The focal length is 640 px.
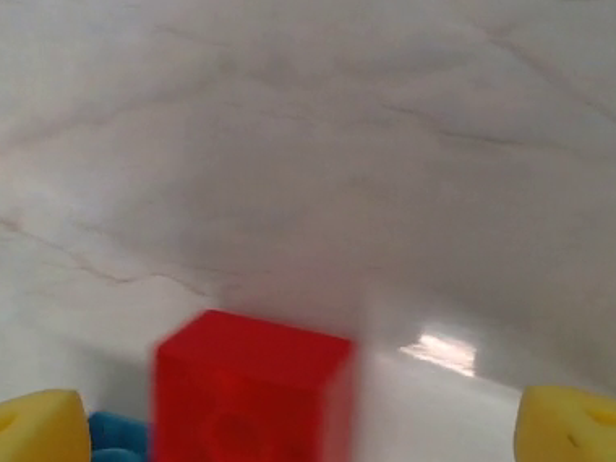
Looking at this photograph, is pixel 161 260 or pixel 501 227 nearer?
pixel 501 227

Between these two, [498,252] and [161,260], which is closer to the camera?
[498,252]

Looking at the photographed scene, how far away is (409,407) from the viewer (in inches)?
4.78

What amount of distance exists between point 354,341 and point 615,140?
0.057 metres

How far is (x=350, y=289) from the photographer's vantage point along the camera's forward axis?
0.120 m

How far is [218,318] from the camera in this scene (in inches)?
4.96

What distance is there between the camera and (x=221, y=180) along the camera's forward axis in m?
0.124

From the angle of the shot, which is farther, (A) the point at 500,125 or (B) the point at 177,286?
(B) the point at 177,286

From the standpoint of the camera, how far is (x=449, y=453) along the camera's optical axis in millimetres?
121

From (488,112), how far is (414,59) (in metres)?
0.015

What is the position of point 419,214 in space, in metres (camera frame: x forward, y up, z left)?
(0.111, 0.003, -0.019)

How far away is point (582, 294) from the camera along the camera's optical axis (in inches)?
4.12

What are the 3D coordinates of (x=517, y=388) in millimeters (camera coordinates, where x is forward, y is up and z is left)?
(113, -27, -36)

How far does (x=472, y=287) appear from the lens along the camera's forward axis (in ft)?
0.365

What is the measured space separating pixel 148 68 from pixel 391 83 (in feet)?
0.162

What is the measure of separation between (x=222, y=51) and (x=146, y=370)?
2.85 inches

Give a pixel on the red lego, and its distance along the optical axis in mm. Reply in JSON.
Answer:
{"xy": [247, 446], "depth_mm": 110}

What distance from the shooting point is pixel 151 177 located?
0.425 feet
